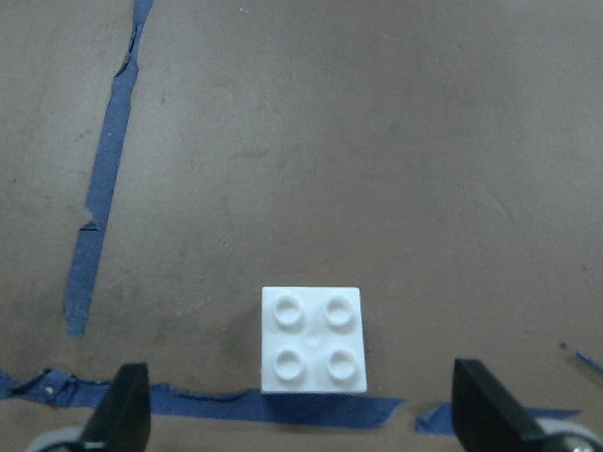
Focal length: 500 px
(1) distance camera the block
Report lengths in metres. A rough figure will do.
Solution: Approximately 0.15 m
